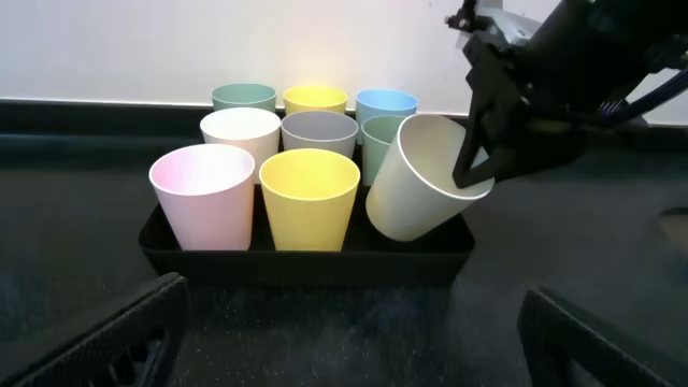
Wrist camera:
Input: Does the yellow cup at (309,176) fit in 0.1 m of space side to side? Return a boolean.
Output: true
